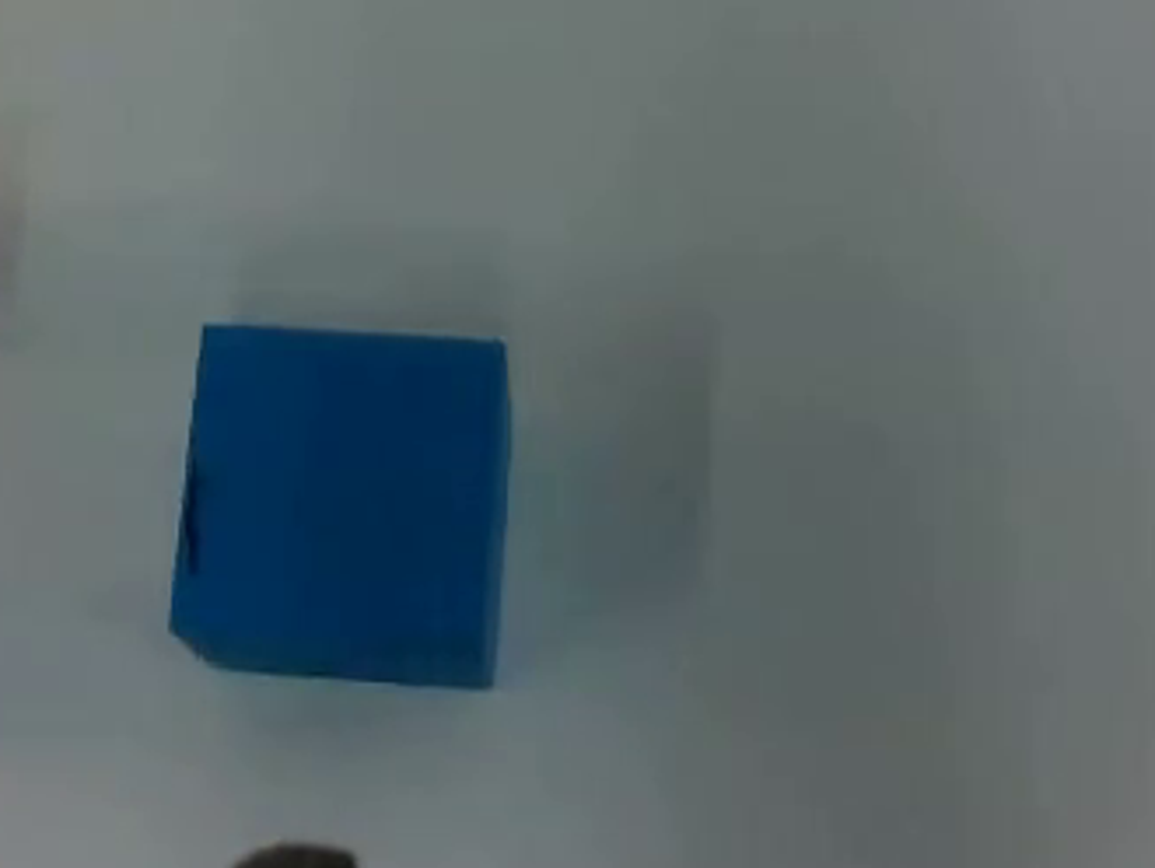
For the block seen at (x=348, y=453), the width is 4.9 cm.
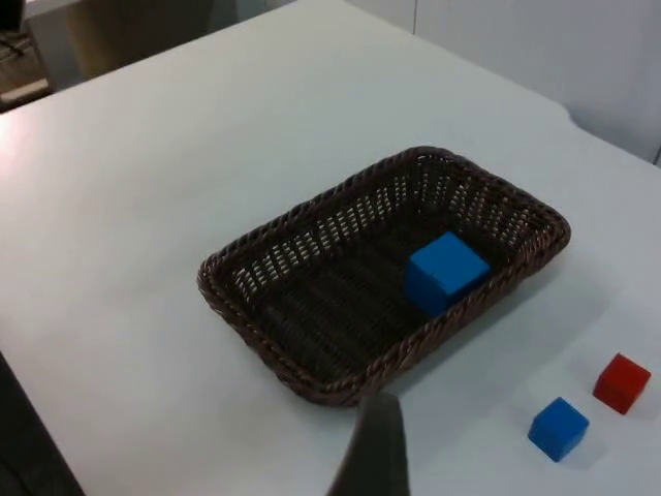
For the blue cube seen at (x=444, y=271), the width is 6.9 cm.
